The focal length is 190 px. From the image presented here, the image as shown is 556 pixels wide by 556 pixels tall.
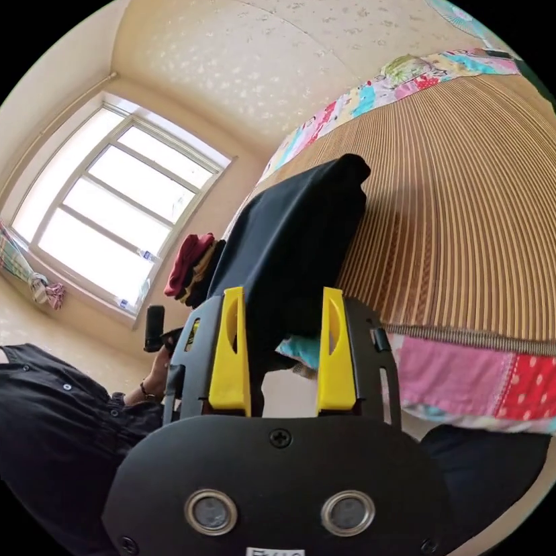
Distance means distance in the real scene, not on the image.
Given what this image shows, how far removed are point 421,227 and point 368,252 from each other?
3.24 inches

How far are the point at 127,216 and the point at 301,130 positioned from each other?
1695 millimetres

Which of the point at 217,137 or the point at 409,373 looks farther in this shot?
the point at 217,137

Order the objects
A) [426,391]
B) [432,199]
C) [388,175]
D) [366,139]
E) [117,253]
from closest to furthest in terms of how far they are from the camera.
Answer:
[426,391] → [432,199] → [388,175] → [366,139] → [117,253]

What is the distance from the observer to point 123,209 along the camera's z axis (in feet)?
4.43

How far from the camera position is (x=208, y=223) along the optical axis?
161.4 centimetres

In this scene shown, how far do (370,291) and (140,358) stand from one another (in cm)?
180.9

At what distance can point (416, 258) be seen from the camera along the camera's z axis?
18.6cm

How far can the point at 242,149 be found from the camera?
1.77 m

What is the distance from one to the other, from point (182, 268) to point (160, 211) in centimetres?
120.1

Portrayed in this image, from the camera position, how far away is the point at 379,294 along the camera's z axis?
20.7 cm

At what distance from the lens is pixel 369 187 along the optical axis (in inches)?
12.58

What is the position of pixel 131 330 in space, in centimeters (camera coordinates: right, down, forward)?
(-124.8, 42.0, 125.2)

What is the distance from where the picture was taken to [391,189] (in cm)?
26.8

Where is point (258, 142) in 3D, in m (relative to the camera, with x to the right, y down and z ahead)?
(-0.202, -1.440, 1.689)

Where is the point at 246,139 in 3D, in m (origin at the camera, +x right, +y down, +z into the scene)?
(-0.335, -1.498, 1.700)

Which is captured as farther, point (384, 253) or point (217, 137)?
point (217, 137)

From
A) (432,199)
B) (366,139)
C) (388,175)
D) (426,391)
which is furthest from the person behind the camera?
(366,139)

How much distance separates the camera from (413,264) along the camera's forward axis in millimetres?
187

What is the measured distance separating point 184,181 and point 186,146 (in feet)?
1.41

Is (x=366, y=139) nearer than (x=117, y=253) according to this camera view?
Yes

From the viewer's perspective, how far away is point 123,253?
4.411 ft

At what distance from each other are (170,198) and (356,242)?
1924 mm
